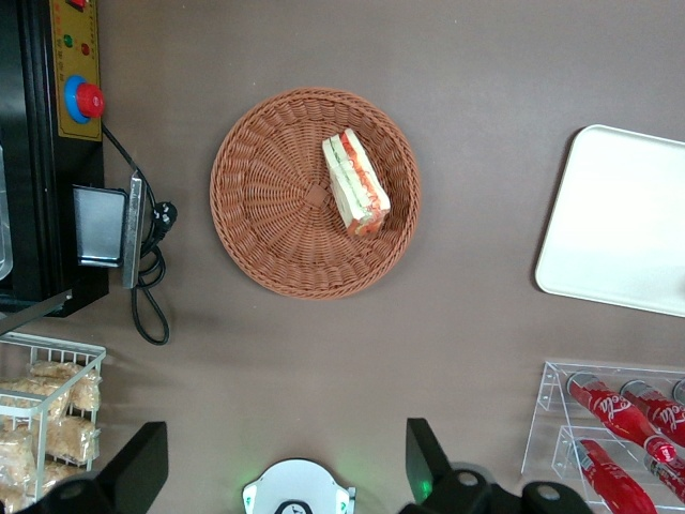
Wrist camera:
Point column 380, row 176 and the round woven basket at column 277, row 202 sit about 16 centimeters from each other.
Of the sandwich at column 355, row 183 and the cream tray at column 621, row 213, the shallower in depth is the sandwich.
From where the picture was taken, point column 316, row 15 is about 58 centimeters away.
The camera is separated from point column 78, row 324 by 66 centimeters.
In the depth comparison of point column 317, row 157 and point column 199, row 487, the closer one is point column 317, row 157.
